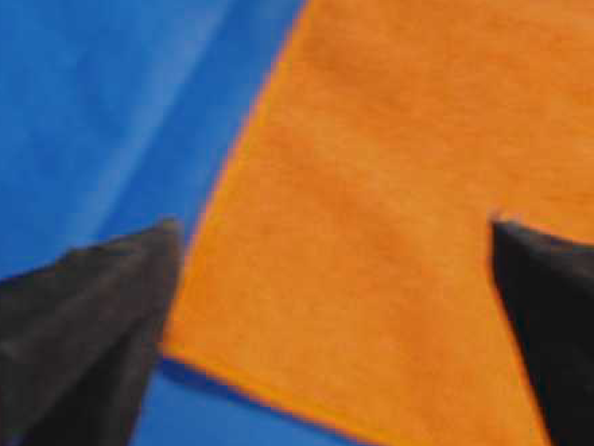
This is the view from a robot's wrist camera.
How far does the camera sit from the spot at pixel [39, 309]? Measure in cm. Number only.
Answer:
9.6
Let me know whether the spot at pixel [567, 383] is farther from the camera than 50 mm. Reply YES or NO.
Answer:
YES
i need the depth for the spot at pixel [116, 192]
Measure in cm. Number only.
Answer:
28.3
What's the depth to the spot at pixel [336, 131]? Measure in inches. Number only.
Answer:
11.9
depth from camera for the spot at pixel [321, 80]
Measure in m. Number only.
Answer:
0.313
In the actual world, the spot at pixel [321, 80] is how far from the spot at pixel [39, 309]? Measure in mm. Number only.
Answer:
228
